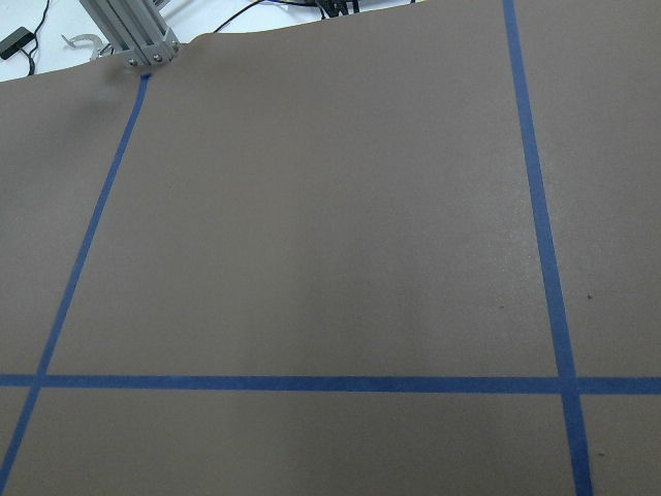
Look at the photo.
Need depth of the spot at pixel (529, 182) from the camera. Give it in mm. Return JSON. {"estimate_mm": 364}
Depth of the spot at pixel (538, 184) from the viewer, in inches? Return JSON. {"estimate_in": 14.2}
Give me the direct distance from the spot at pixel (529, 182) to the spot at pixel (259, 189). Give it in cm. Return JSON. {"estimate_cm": 22.5}
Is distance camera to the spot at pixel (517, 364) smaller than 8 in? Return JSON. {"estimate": false}
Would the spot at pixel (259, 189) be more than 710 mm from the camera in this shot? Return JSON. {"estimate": false}
